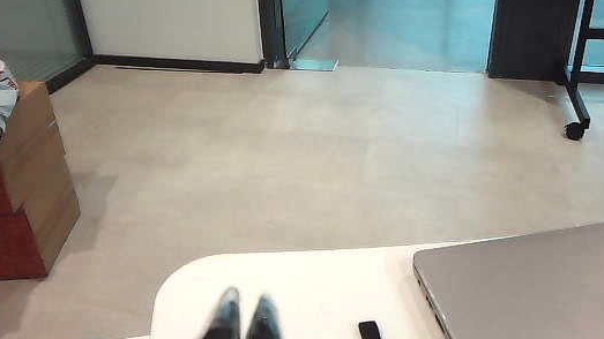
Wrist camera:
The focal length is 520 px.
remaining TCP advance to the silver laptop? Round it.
~19 cm

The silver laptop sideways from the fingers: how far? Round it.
19 cm right

